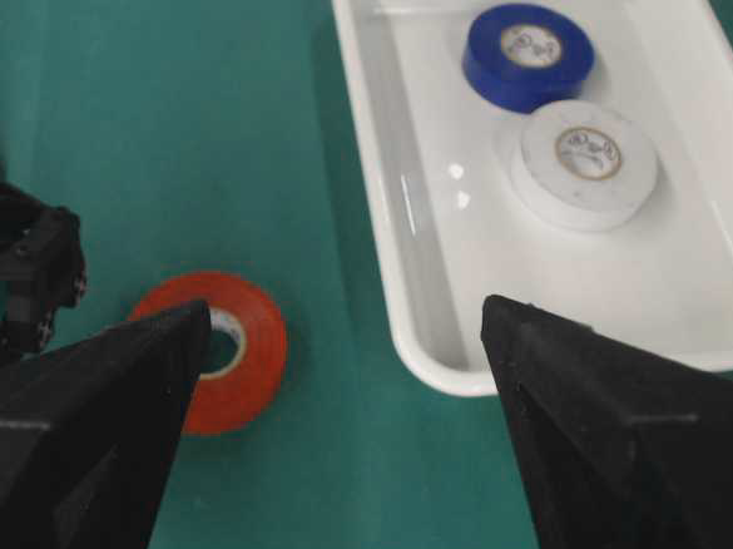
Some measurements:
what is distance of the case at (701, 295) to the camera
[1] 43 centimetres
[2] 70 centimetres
[1]
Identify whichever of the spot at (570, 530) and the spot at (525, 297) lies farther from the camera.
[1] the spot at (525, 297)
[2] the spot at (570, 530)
[1]
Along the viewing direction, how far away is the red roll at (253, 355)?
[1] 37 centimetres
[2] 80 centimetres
[1]
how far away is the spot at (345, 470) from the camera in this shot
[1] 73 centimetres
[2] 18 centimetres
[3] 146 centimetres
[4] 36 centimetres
[4]
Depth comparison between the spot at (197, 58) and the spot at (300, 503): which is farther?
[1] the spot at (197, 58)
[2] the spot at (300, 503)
[1]
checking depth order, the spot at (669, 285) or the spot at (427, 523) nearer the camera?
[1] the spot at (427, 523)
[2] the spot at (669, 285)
[1]
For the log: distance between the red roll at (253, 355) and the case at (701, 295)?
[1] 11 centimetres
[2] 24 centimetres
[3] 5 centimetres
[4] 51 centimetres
[2]
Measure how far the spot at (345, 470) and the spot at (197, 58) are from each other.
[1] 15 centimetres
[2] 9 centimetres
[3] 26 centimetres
[3]
